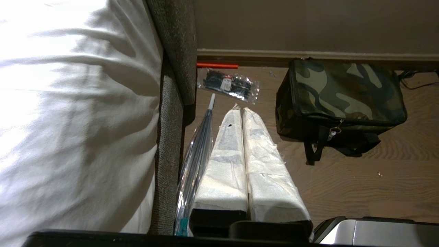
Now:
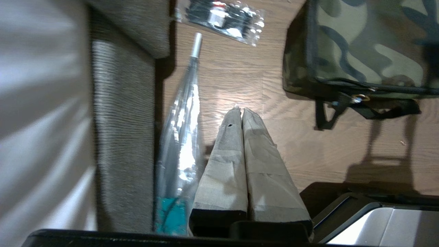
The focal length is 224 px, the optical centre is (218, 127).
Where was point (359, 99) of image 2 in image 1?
[335, 132]
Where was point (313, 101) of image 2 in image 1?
[302, 143]
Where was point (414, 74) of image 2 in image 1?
[366, 112]
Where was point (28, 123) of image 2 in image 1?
[143, 95]
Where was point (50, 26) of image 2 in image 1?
[154, 57]
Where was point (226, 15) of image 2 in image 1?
[232, 83]
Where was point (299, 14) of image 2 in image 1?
[284, 81]
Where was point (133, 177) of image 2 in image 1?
[169, 176]
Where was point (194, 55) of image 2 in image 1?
[210, 107]
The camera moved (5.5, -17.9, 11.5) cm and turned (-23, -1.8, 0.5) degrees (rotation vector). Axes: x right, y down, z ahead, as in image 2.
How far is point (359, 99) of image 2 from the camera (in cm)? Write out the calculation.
Same point in image 1: (335, 132)
Lens distortion: small
Without the rotation = (335, 132) rotated by (23, 1.8, -0.5) degrees = (353, 36)
Parallax in y = 36 - 99 = -63 px
Pixels from centre = 36 - 127 = -91 px
Depth = (focal length · move down - pixels from centre · move ahead) / parallax = (224 · (-17.9) - (-91) · 11.5) / (-63) = (-4009.6 - (-1046.5)) / (-63) = -2963.1 / (-63) = 47.0 cm
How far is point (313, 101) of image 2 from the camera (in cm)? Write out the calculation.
Same point in image 1: (302, 143)
Lens distortion: small
Without the rotation = (302, 143) rotated by (23, 1.8, -0.5) degrees = (315, 49)
Parallax in y = 49 - 101 = -52 px
Pixels from centre = 49 - 127 = -78 px
Depth = (focal length · move down - pixels from centre · move ahead) / parallax = (224 · (-17.9) - (-78) · 11.5) / (-52) = (-4009.6 - (-897)) / (-52) = -3112.6 / (-52) = 59.9 cm
